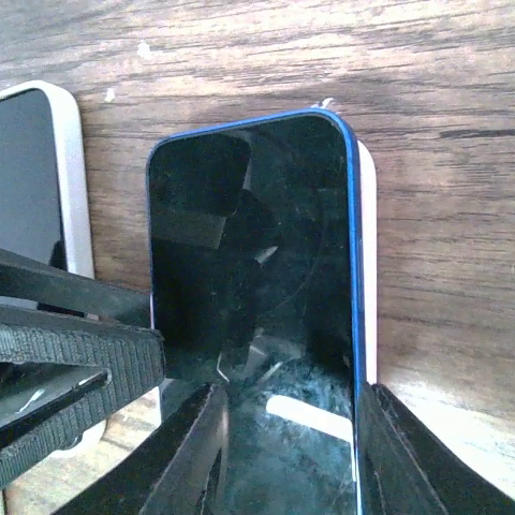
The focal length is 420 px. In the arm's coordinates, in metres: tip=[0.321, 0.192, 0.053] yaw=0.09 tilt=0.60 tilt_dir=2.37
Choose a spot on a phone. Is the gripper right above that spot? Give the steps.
Phone: pixel (260, 276)
Spot straight below the gripper: (318, 387)
Offset right in the picture ≈ -0.017 m
Offset up in the picture ≈ 0.029 m
Picture right, in the arm's axes = (cos(yaw), sin(yaw)) = (cos(0.09), sin(0.09)) = (0.996, 0.090)
Picture up, in the arm's axes = (-sin(yaw), cos(yaw)) = (-0.090, 0.996)
Move = offset right × picture right + offset up × picture up = -0.017 × (0.996, 0.090) + 0.029 × (-0.090, 0.996) = (-0.020, 0.027) m
Goal = tip + move = (0.321, 0.192) + (-0.020, 0.027) = (0.301, 0.219) m
Distance to move = √((-0.020)² + 0.027²) = 0.034 m
Lined up (within 0.02 m)? 0.034 ≥ 0.02, so no
